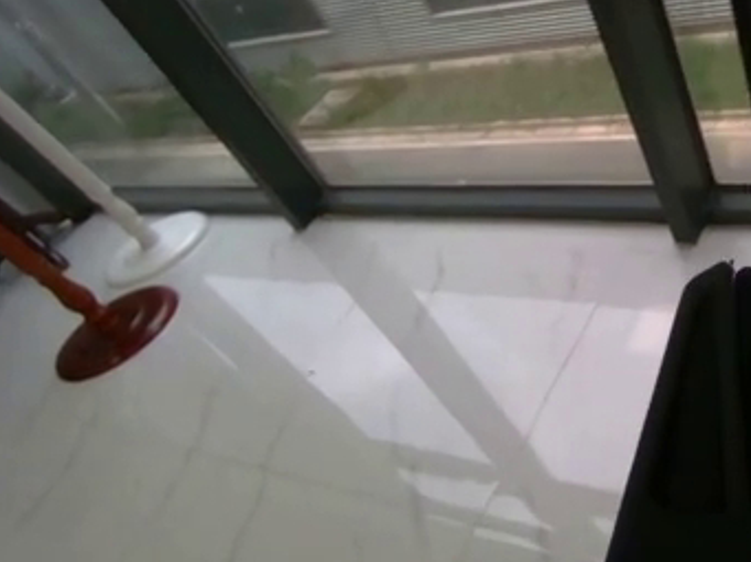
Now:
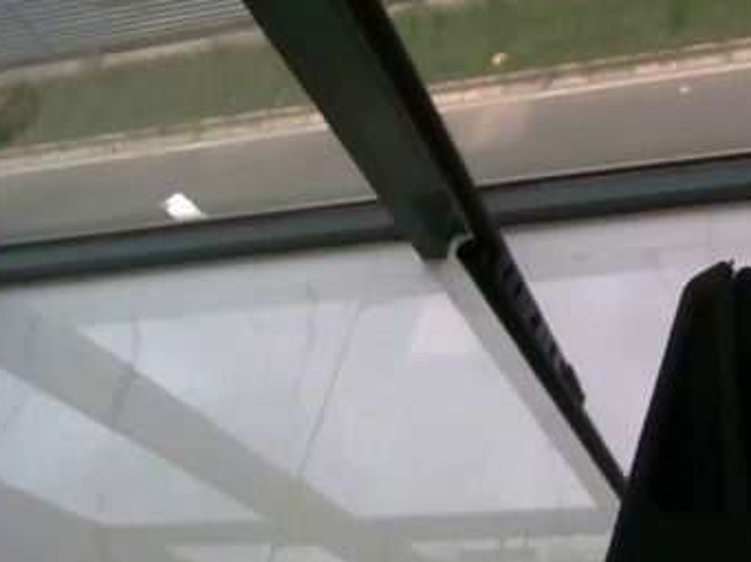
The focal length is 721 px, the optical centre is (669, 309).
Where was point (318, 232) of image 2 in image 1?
[598, 208]
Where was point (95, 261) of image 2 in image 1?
[431, 208]
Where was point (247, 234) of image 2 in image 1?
[543, 203]
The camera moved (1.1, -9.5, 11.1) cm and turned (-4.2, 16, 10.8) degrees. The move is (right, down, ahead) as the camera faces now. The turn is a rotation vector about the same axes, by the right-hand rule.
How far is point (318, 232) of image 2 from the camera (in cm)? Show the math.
Same point in image 1: (598, 208)
Lens distortion: small
With the camera's turn undone = (598, 208) rotated by (4.2, -16, -10.8) degrees = (357, 180)
Disparity in y = 180 - 232 = -52 px
Pixels from centre = 180 - 309 = -129 px
Depth = (focal length × move down - pixels from centre × move ahead) / disparity = (721 × (-9.5) - (-129) × 11.1) / (-52) = (-6849.5 - (-1431.9)) / (-52) = -5417.6 / (-52) = 104.2 cm
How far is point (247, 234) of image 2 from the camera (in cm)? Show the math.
Same point in image 1: (543, 203)
Lens distortion: small
With the camera's turn undone = (543, 203) rotated by (4.2, -16, -10.8) degrees = (291, 184)
Disparity in y = 184 - 234 = -50 px
Pixels from centre = 184 - 309 = -125 px
Depth = (focal length × move down - pixels from centre × move ahead) / disparity = (721 × (-9.5) - (-125) × 11.1) / (-50) = (-6849.5 - (-1387.5)) / (-50) = -5462 / (-50) = 109.2 cm
